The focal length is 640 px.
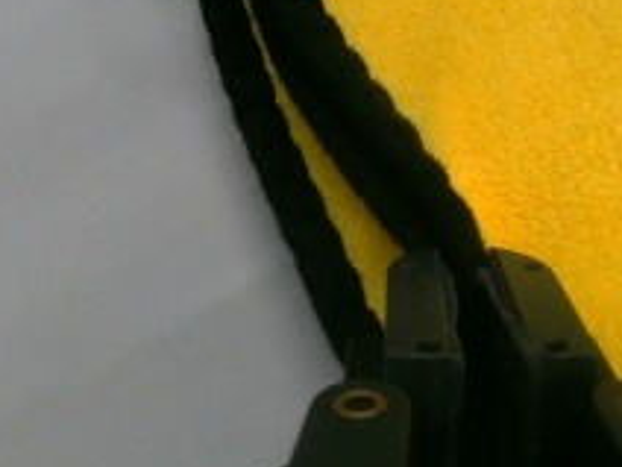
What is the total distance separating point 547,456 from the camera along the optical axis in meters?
0.07

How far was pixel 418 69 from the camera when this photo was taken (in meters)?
0.14

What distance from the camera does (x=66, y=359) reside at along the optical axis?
0.12 metres

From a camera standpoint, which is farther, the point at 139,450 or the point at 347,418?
the point at 139,450

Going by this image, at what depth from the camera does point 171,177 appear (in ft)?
0.46

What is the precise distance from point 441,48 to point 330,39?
0.03m

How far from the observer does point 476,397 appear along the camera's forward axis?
8.7 cm

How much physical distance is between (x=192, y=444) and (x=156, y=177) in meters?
0.06

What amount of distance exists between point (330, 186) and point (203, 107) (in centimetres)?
4.0

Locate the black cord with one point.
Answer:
(350, 121)

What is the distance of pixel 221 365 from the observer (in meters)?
0.12

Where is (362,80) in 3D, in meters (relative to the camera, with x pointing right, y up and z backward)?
(0.011, 0.030, -0.128)

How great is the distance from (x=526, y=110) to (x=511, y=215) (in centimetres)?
2.7

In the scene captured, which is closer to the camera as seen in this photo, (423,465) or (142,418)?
(423,465)

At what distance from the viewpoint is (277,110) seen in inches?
5.16

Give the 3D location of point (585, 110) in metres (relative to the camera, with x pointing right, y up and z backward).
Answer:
(0.059, 0.027, -0.131)

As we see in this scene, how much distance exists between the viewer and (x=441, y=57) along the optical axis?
141mm

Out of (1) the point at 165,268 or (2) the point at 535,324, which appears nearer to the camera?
(2) the point at 535,324
